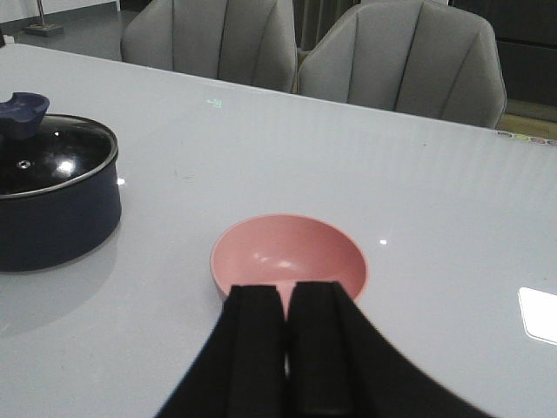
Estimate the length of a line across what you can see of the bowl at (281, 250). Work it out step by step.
Actual size ~ 13.5 cm
Edge pixels: (211, 263), (366, 263)
Apparent size = 366 - 211 = 155 px
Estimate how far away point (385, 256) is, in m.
0.474
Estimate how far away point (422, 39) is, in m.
1.054
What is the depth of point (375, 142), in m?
0.720
